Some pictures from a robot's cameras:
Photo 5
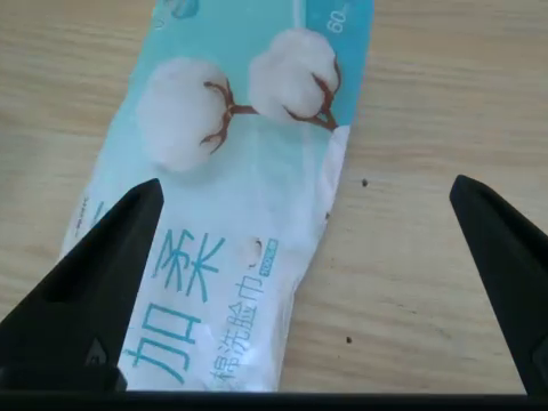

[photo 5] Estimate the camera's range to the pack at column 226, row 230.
5.8 inches.
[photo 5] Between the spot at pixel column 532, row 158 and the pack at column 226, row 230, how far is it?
7.5 inches.
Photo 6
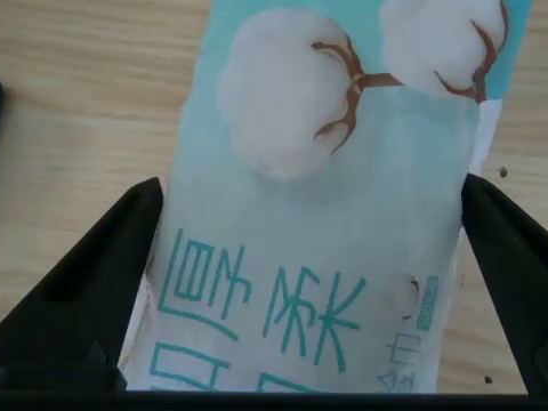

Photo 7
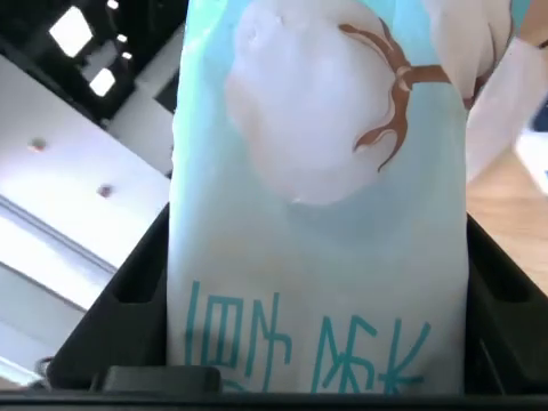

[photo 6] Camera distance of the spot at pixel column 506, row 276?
3.5 inches.
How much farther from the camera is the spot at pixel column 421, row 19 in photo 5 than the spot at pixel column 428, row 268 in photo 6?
5.6 inches.
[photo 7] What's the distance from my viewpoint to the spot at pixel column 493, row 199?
11.3 inches.
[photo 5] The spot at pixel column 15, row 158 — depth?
9.0 inches.
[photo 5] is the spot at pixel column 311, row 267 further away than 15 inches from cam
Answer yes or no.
No.
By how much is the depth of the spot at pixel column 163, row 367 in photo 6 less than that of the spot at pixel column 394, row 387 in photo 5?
3.4 inches.
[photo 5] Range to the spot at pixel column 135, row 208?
4.0 inches.
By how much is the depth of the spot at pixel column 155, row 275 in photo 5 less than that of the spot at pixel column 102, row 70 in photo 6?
1.8 inches.
